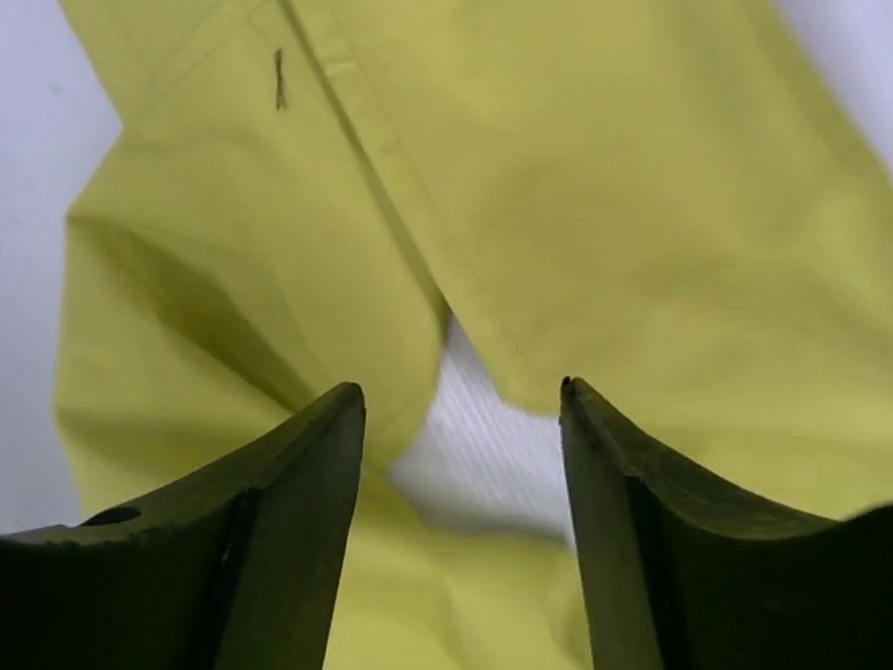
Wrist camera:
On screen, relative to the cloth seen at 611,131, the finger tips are lower.
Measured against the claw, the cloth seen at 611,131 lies right.
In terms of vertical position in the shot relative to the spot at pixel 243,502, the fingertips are further up.
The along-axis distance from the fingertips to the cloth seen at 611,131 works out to 6.5 inches.
